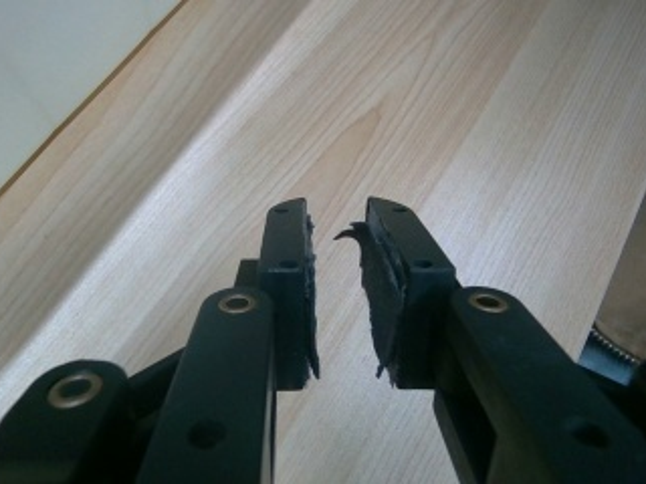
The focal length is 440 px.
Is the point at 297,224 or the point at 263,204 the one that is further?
the point at 263,204

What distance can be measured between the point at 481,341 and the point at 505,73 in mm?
183

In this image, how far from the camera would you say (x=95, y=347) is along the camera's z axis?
0.478 ft

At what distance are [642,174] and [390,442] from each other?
0.167m

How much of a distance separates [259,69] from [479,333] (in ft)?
0.518

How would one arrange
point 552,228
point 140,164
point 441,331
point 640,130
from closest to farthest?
point 441,331 < point 140,164 < point 552,228 < point 640,130

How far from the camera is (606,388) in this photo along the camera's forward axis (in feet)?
0.214

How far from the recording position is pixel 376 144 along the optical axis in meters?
0.186

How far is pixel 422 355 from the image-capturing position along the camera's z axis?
3.21 inches

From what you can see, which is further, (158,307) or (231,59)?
(231,59)

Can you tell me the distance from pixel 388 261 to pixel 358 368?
0.280ft

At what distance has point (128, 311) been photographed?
0.151 meters

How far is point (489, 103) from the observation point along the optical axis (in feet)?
0.662

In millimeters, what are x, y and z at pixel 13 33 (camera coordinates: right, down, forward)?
(-87, -59, 118)

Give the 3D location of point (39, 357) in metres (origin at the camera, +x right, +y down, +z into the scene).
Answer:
(-0.095, 0.039, 0.142)

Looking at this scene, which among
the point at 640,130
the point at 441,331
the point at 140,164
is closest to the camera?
the point at 441,331

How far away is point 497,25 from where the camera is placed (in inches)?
8.50

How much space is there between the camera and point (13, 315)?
5.66 inches

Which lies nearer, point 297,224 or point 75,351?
point 297,224

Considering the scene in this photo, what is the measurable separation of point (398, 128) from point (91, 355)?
0.148 metres

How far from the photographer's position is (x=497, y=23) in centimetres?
21.6

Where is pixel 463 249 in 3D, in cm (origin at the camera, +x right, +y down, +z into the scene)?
(5.6, 0.3, 17.9)

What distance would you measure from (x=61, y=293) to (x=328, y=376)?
9.8 centimetres
